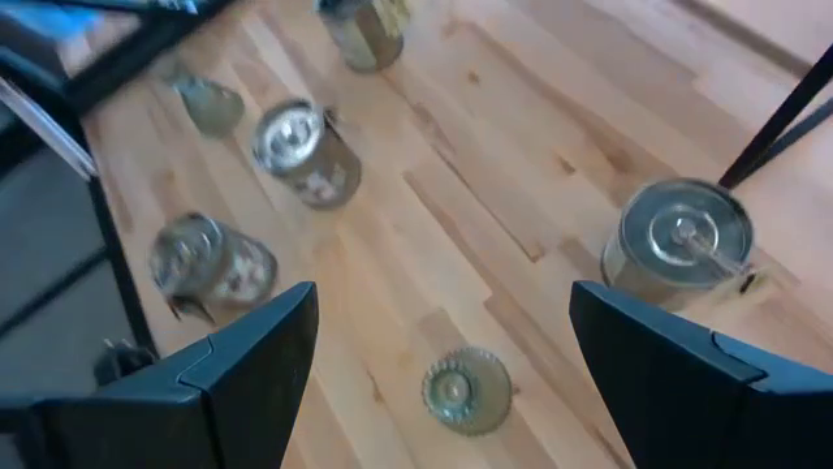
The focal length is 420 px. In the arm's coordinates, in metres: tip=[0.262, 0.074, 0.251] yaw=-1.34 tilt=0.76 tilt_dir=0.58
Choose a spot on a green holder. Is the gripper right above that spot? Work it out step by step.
Green holder: pixel (465, 388)
Where the gripper would land: (527, 361)
Error right in the image ~ -0.036 m
Error up in the image ~ -0.021 m
Image right, in the arm's axes = (cos(yaw), sin(yaw)) = (cos(-1.34), sin(-1.34)) = (0.229, -0.973)
Image up, in the arm's axes = (-sin(yaw), cos(yaw)) = (0.973, 0.229)
Move = error right * image right + error up * image up = -0.036 * (0.229, -0.973) + (-0.021) * (0.973, 0.229) = (-0.029, 0.030) m
New position = tip + move = (0.262, 0.074) + (-0.029, 0.030) = (0.233, 0.104) m
Distance to move = sqrt((-0.029)**2 + 0.030**2) = 0.042 m
Lined up (within 0.02 m)? 0.042 >= 0.02, so no
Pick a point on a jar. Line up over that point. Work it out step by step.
Jar: pixel (678, 241)
Where the gripper would land: (527, 361)
Error right in the image ~ 0.105 m
Error up in the image ~ 0.067 m
Image right, in the arm's axes = (cos(yaw), sin(yaw)) = (cos(-1.34), sin(-1.34)) = (0.229, -0.973)
Image up, in the arm's axes = (-sin(yaw), cos(yaw)) = (0.973, 0.229)
Move = error right * image right + error up * image up = 0.105 * (0.229, -0.973) + 0.067 * (0.973, 0.229) = (0.089, -0.087) m
New position = tip + move = (0.262, 0.074) + (0.089, -0.087) = (0.351, -0.013) m
Distance to move = sqrt(0.089**2 + (-0.087)**2) = 0.124 m
Already lined up (within 0.02 m)? 0.124 >= 0.02, so no
